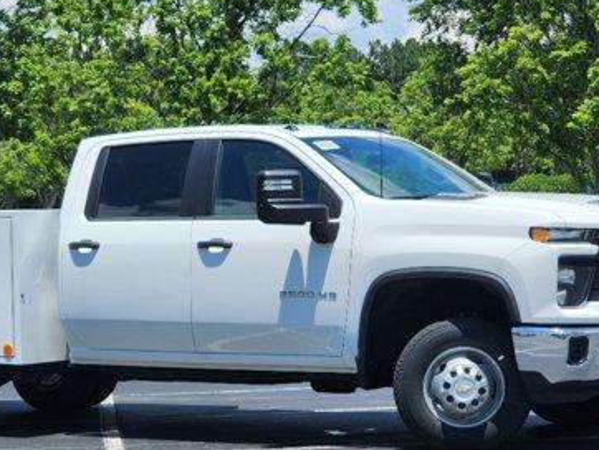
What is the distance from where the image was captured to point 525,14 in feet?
154

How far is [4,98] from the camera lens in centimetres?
3726

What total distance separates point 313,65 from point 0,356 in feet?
97.7

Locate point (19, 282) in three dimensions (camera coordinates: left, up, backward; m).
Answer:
(1.92, -0.39, -10.96)

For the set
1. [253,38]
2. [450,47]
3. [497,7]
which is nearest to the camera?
[253,38]

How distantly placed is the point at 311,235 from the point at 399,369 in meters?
1.00

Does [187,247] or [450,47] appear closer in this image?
[187,247]

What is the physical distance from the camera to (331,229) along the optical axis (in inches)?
394

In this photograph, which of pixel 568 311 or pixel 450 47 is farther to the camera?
pixel 450 47

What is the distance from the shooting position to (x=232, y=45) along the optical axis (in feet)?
127

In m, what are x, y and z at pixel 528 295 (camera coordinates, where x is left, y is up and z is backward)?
(-1.33, -0.41, -9.45)

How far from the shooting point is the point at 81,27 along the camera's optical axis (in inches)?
1624

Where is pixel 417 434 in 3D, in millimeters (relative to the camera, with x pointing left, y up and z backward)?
(-721, -1277, -9871)

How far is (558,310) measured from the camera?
941cm

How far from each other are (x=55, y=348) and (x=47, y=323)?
0.18m

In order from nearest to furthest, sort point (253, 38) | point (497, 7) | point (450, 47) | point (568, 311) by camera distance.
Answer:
point (568, 311), point (253, 38), point (497, 7), point (450, 47)

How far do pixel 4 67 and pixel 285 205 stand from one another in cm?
2810

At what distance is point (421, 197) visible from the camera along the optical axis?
10152 mm

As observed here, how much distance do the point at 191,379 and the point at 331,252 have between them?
146 cm

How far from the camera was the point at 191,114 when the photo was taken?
38.7 metres

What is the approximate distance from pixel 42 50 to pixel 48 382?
2647 cm

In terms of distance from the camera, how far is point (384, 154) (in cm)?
1065

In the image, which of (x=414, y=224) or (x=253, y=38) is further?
(x=253, y=38)
